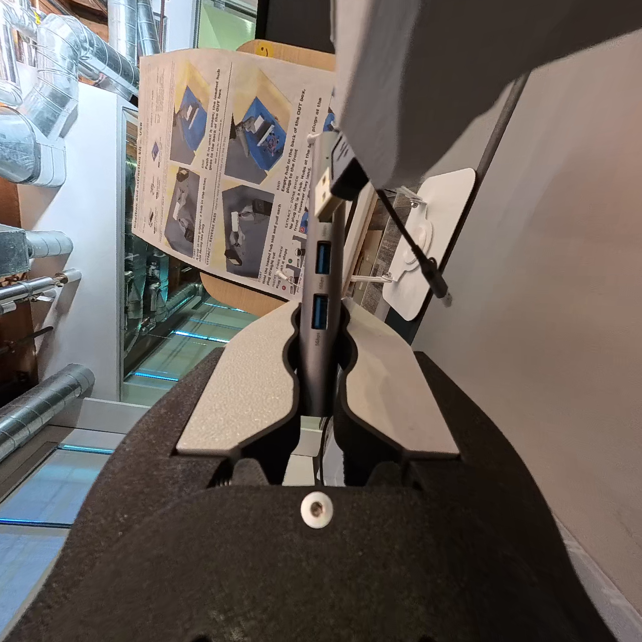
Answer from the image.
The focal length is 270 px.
> I'd like to know how much farther the surface at 52,329 is than the surface at 99,185 from where the camera is. Report lengths in feet.
1.3 feet
> Estimate depth: the surface at 140,289. Report lengths in feet.
11.4 feet
> What distance separates the surface at 23,485 from the camera? Report lengths in feet.
7.8 feet
